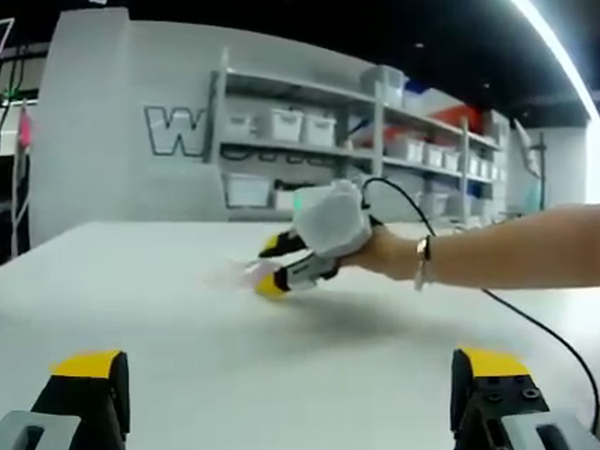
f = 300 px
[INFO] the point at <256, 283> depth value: 0.43 m.
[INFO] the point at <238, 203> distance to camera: 2.97 m.
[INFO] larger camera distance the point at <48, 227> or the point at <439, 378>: The point at <48, 227>.
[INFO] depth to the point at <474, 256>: 0.27 m.
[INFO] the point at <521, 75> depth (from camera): 3.38 m.
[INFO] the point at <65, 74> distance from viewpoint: 2.12 m.
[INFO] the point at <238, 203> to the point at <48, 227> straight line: 2.09 m.
